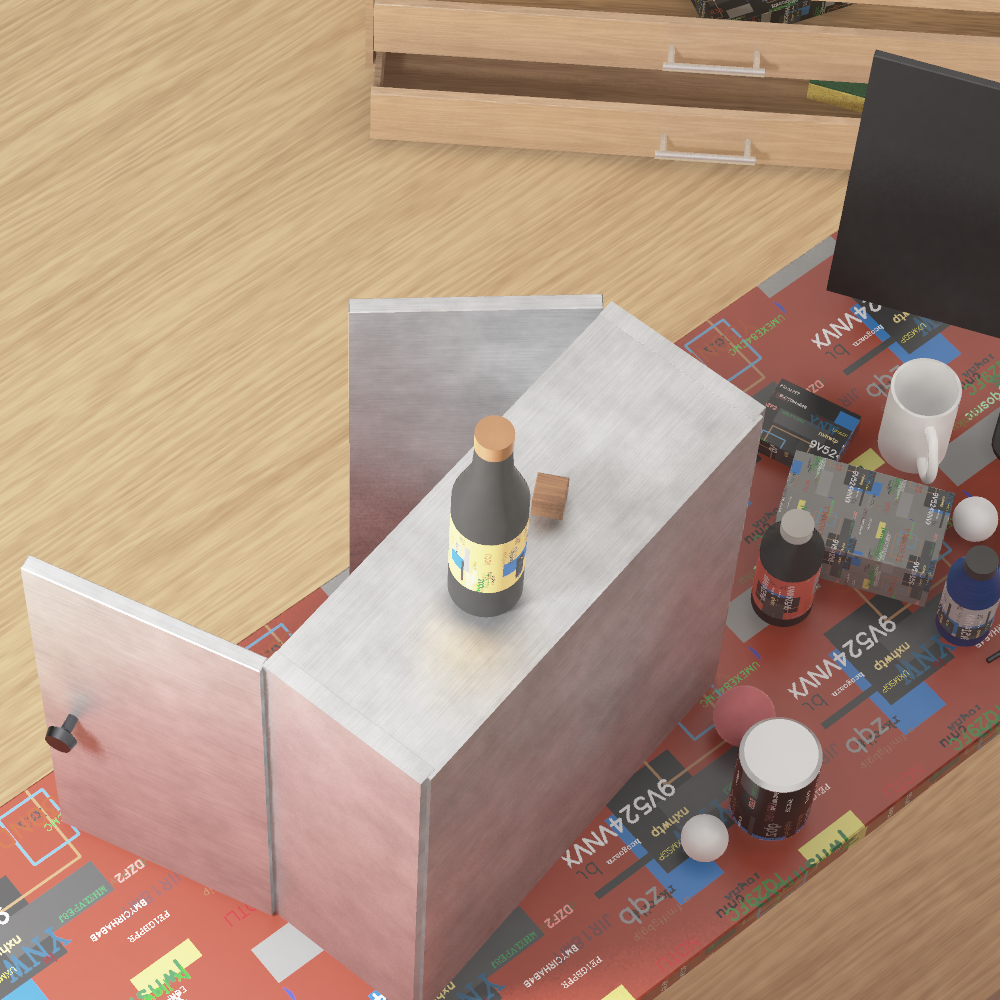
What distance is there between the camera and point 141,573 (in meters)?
4.30

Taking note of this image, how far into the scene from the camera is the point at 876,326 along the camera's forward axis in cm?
358.4

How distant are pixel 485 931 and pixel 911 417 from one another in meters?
0.64

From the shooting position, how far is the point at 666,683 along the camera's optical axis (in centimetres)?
323.2

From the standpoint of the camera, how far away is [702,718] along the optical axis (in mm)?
3363

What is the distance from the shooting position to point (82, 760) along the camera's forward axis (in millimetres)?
3146

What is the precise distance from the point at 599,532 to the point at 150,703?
1.301 feet

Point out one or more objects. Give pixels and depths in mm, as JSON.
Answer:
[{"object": "box", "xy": [805, 425], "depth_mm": 3495}, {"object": "bottle", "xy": [788, 570], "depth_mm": 3324}]

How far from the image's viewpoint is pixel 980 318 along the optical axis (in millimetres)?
3459

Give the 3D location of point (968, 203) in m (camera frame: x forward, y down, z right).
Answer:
(3.313, -0.269, 0.424)

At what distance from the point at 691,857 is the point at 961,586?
0.35 m

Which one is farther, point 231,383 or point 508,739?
point 231,383

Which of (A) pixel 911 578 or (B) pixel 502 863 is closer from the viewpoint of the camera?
(B) pixel 502 863

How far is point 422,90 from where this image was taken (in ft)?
14.86

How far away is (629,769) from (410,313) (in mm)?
531

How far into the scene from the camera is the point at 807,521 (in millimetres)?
3304

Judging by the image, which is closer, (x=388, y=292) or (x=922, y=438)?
(x=922, y=438)

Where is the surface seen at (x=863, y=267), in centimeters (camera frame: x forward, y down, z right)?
(344.7, -21.9, 34.3)
